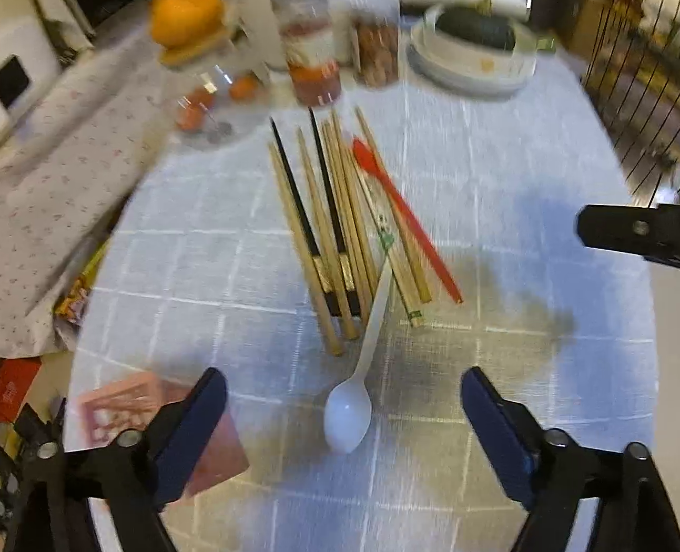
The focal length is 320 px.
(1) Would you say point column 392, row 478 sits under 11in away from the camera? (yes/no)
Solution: Yes
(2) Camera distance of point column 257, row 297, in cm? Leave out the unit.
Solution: 27.0
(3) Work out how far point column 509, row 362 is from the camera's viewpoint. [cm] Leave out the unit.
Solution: 22.7
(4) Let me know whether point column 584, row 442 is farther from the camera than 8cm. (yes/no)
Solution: Yes
